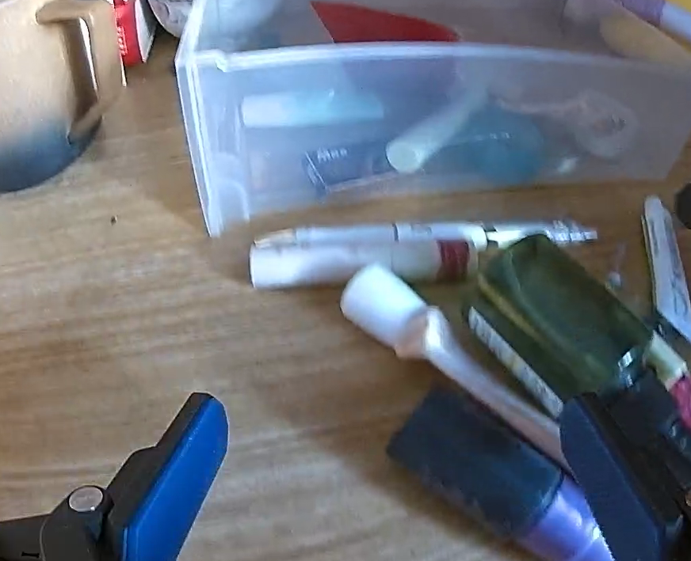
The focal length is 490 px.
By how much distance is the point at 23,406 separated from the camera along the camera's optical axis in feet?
0.469

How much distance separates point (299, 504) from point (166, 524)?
0.196ft

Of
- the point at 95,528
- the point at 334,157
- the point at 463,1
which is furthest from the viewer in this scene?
the point at 463,1

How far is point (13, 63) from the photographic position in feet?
0.539

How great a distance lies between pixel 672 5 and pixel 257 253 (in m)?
0.350

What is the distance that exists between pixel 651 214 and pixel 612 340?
11.5 cm

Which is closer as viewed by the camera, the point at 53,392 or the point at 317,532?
the point at 317,532

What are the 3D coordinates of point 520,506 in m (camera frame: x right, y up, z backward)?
(0.043, -0.058, -0.108)

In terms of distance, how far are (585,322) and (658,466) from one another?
64 millimetres

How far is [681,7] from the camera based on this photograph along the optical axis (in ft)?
0.864

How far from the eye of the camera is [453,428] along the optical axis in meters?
0.120

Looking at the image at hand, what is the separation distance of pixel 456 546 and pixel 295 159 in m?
0.146

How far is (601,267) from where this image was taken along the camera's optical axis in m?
0.193

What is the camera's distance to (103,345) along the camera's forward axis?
0.530 feet

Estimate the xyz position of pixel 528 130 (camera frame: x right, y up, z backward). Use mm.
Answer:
(79, 66, -195)

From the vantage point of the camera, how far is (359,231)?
0.616 ft

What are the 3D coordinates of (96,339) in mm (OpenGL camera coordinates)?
(-93, -22, -163)

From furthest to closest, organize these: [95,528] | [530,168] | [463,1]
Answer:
[463,1]
[530,168]
[95,528]

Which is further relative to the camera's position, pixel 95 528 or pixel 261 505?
pixel 261 505

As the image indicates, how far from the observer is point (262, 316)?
17.3 cm

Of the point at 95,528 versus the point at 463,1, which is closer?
the point at 95,528

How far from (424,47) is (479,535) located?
15.9 centimetres

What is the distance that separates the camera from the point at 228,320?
171 millimetres
